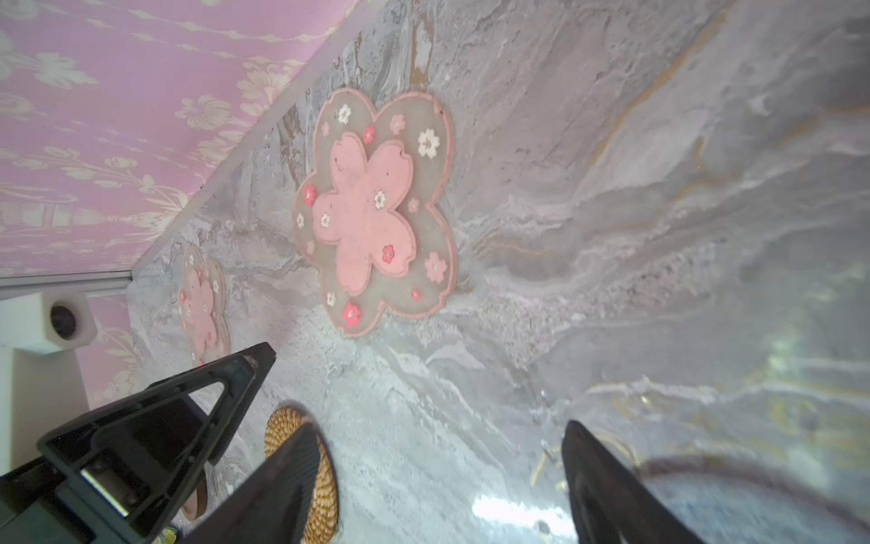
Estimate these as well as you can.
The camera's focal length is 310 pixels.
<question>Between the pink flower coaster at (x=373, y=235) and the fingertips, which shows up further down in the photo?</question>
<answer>the fingertips</answer>
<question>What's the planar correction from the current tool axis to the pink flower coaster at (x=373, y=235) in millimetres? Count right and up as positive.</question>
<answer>(-42, 17)</answer>
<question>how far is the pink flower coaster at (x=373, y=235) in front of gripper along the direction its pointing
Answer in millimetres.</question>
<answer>122</answer>
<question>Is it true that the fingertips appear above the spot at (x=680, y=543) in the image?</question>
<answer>yes</answer>
